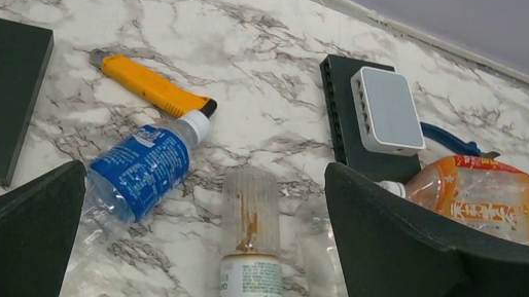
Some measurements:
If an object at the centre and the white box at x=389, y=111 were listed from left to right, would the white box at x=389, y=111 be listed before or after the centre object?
after
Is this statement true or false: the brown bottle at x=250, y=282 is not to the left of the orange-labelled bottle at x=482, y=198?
false
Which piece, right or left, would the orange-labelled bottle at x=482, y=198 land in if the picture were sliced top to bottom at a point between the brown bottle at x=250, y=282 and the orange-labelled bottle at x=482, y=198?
right
